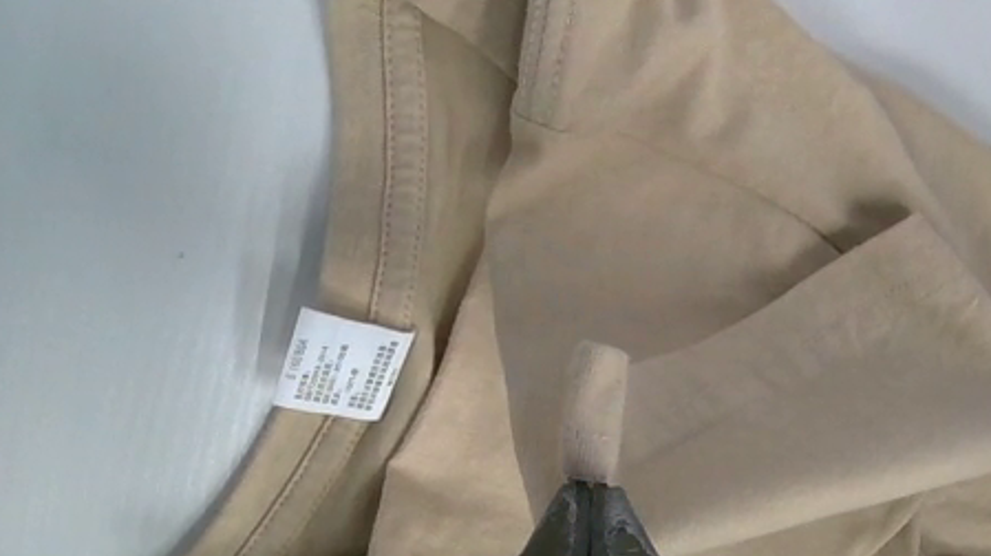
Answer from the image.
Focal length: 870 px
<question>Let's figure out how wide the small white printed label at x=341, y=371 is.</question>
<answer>Around 3.0 cm across.</answer>
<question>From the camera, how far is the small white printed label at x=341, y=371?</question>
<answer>Somewhere near 24.1 cm.</answer>
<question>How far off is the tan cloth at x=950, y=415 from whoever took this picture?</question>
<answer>The camera is 26.2 cm from the tan cloth at x=950, y=415.</answer>
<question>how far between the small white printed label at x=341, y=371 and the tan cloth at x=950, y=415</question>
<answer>About 18.1 cm, straight-line.</answer>
